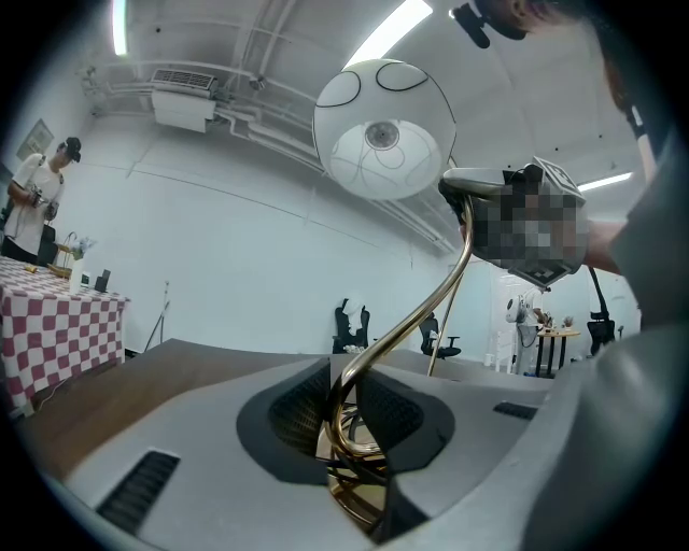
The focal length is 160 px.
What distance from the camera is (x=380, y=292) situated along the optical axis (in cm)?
277.5

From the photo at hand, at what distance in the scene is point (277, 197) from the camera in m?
1.953

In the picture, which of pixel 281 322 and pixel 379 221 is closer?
pixel 281 322

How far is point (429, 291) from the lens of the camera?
367.6cm

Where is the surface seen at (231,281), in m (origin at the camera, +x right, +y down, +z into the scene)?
(-1.248, 0.063, 1.607)

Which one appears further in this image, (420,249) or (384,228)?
(420,249)

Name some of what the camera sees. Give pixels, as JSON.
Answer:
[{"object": "person", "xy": [32, 206]}, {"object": "globe", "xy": [382, 130]}]

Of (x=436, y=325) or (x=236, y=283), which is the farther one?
(x=436, y=325)

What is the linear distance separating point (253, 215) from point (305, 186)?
88.5cm

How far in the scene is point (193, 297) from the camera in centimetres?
136.0

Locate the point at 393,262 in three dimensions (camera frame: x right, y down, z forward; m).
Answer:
(0.953, -0.264, 3.044)

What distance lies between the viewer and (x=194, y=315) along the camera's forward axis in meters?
1.348

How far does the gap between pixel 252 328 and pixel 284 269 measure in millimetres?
803

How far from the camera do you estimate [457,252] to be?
3.775m

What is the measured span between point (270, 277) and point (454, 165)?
3.621 meters

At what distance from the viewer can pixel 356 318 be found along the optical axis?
87.03 inches

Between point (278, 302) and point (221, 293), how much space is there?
0.661m

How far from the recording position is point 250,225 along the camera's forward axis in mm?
1755
